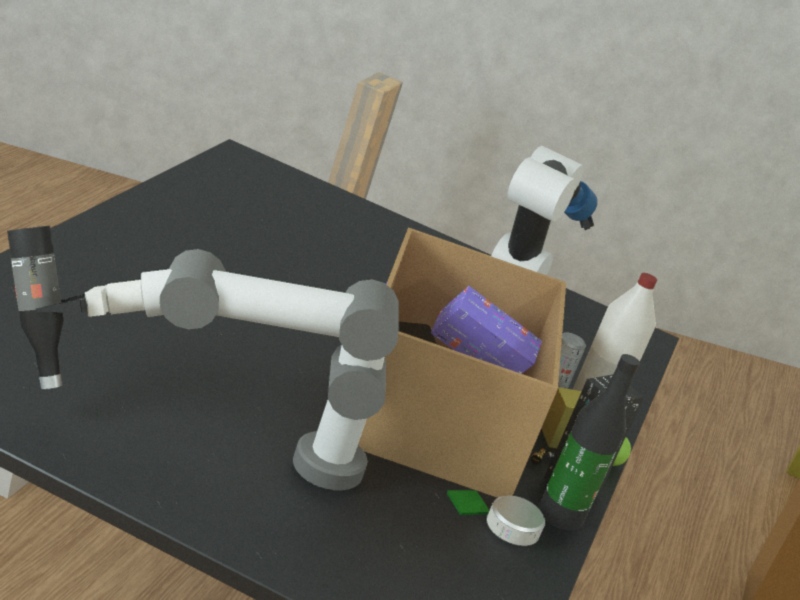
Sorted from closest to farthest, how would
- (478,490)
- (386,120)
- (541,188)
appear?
(478,490) < (541,188) < (386,120)

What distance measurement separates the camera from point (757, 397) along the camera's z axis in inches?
187.60

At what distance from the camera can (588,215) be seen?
9.383 feet

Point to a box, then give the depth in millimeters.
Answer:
[486,332], 2186 millimeters

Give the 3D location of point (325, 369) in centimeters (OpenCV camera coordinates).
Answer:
(-12.9, 12.1, 223.8)

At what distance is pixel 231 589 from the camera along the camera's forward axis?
3.026m

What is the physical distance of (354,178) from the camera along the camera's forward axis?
3718 mm

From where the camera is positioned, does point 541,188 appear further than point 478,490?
Yes

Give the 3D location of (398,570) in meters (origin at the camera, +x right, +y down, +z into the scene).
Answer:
(-0.002, 0.382, 1.822)

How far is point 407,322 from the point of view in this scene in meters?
2.325

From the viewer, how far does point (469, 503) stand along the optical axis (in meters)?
2.008

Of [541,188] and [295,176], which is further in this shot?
[295,176]

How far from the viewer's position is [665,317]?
5017mm

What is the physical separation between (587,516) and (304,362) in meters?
0.549

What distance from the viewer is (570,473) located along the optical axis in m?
1.992

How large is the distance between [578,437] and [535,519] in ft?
0.464

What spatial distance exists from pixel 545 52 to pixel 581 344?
2.430 metres

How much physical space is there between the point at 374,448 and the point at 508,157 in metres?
2.813
